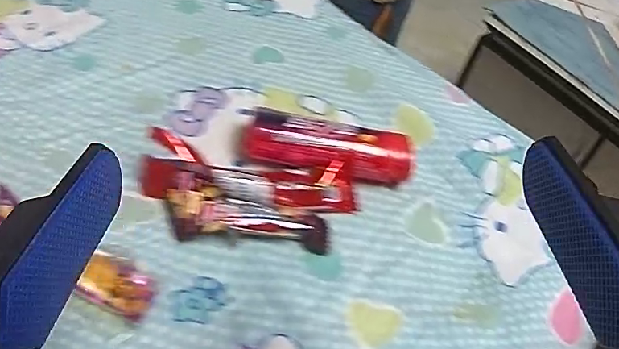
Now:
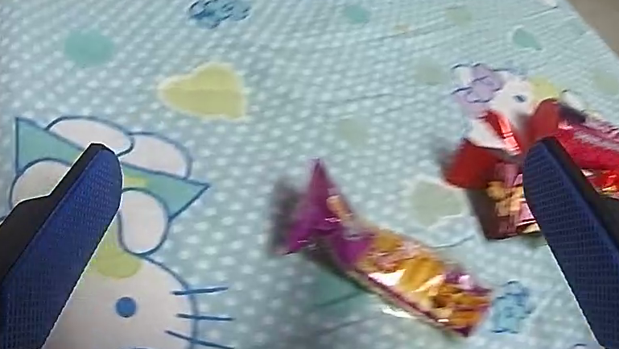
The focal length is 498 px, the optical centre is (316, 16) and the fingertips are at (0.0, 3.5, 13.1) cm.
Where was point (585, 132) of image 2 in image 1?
[287, 133]
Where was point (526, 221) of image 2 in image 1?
[212, 221]
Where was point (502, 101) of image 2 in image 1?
[222, 117]
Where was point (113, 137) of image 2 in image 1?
out of view
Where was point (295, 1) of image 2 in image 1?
[34, 60]
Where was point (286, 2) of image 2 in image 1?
[26, 62]
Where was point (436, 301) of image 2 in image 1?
[113, 292]
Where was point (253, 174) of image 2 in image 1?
out of view
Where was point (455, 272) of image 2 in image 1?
[127, 267]
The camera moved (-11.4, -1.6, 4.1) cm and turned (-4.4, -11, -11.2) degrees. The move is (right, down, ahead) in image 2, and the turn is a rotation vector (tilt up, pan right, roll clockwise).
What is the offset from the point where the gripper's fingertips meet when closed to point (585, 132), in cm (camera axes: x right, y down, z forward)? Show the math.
Same point in image 1: (287, 133)
Lens distortion: too large to triangulate
Estimated depth ≈ 22.4 cm
Right of the camera ≈ 13.9 cm
Down from the camera ≈ 6.0 cm
From the fingertips = (right, down, depth) - fingertips = (13.9, 6.0, 22.4) - (0.0, 3.5, 13.1) = (13.9, 2.5, 9.3) cm
Would the fingertips close on that exact spot? no
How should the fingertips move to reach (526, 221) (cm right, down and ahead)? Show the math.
Same point in image 1: (212, 221)
Lens distortion: too large to triangulate
Estimated depth ≈ 18.8 cm
Right of the camera ≈ 9.1 cm
Down from the camera ≈ 8.8 cm
From the fingertips = (right, down, depth) - fingertips = (9.1, 8.8, 18.8) - (0.0, 3.5, 13.1) = (9.1, 5.3, 5.7) cm
Would the fingertips close on that exact spot? no
